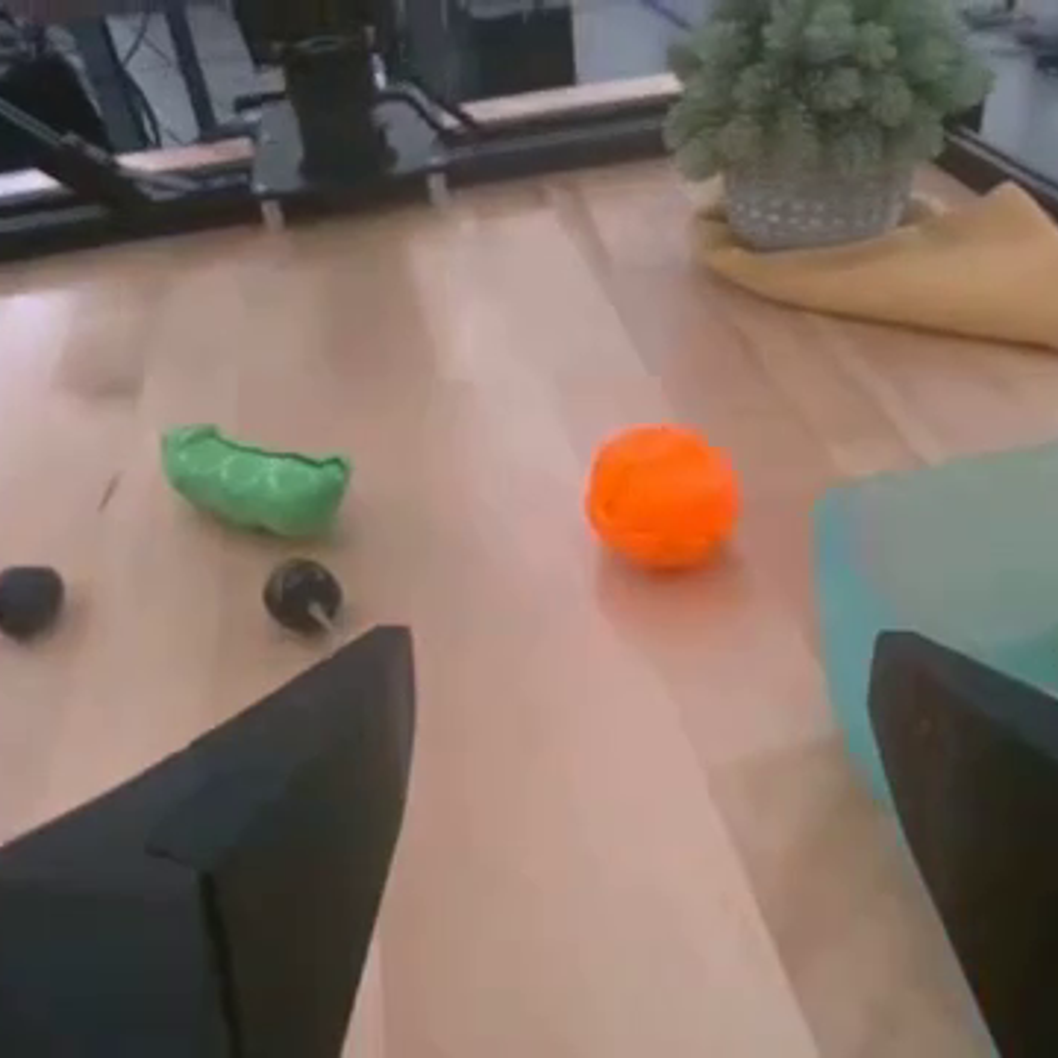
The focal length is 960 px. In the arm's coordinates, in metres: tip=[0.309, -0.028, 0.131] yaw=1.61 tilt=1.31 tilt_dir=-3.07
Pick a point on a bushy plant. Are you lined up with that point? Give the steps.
Bushy plant: pixel (824, 83)
Going straight down, the gripper lands: below the picture
Error right in the picture: about 0.098 m
Error up in the picture: about 0.363 m
Picture right, in the arm's axes = (cos(yaw), sin(yaw)) = (cos(1.61), sin(1.61)) = (-0.039, 0.999)
Picture up, in the arm's axes = (-sin(yaw), cos(yaw)) = (-0.999, -0.039)
Move = error right * picture right + error up * picture up = 0.098 * (-0.039, 0.999) + 0.363 * (-0.999, -0.039) = (-0.366, 0.084) m
Goal = tip + move = (0.309, -0.028) + (-0.366, 0.084) = (-0.057, 0.056) m
Distance to move = sqrt((-0.366)^2 + 0.084^2) = 0.376 m
Lined up (within 0.02 m)? 0.376 >= 0.02, so no
